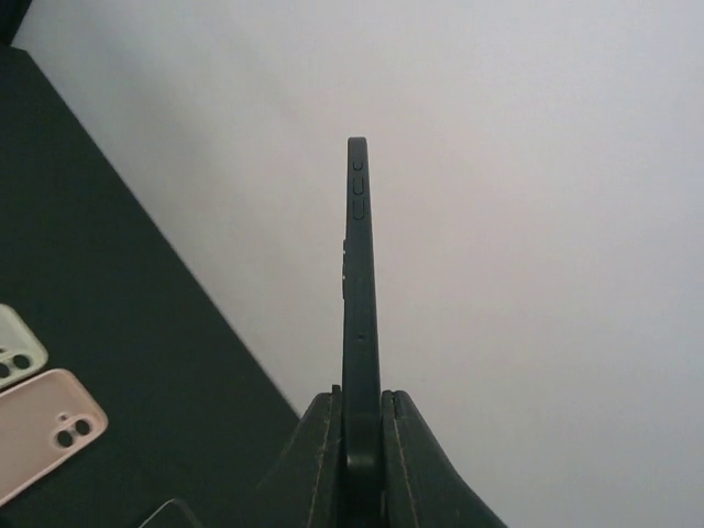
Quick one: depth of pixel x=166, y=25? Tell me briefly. Estimated at 22.6 inches.
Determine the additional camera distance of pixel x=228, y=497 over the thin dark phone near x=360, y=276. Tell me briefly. I'd say 13.1 inches.
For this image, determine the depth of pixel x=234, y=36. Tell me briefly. 21.2 inches.
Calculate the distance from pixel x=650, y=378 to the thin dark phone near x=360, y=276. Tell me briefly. Around 18.1 inches, point to point.
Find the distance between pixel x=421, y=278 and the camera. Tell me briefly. About 19.9 inches.
